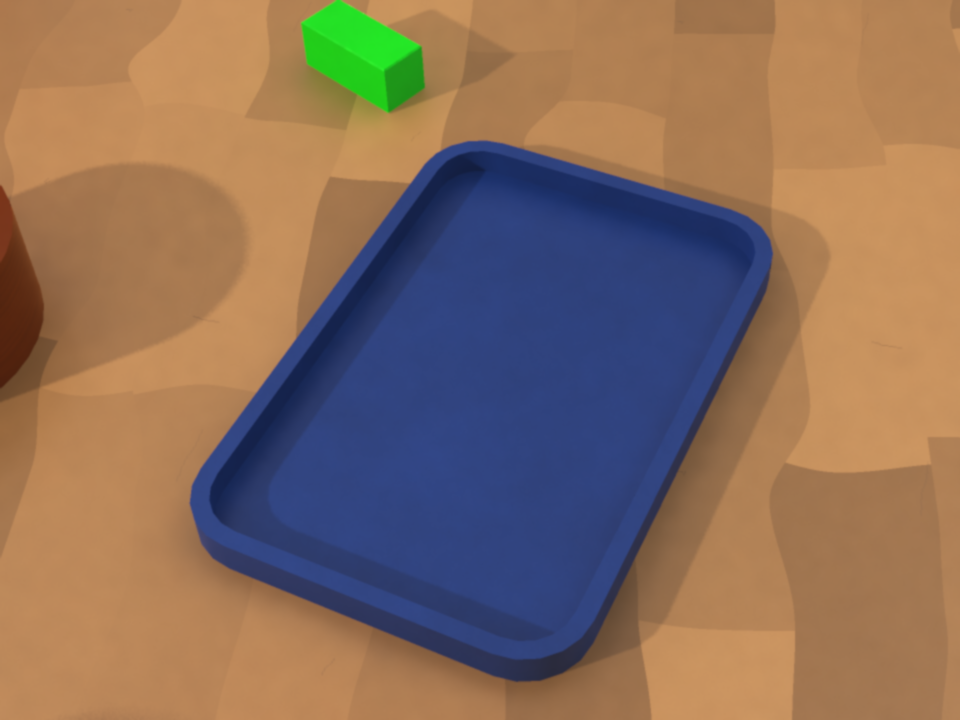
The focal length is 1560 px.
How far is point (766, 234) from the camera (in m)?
0.62
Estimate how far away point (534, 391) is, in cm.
58.4
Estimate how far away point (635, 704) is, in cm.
50.0
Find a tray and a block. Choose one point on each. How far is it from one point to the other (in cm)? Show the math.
Tray: at (488, 407), depth: about 58.0 cm
Block: at (363, 55), depth: about 68.6 cm
Offset across the image: about 16.1 cm
Depth offset = 68.6 - 58.0 = 10.6 cm
Distance = sqrt(offset across the image^2 + depth offset^2) = sqrt(16.1^2 + 10.6^2) = 19.3 cm
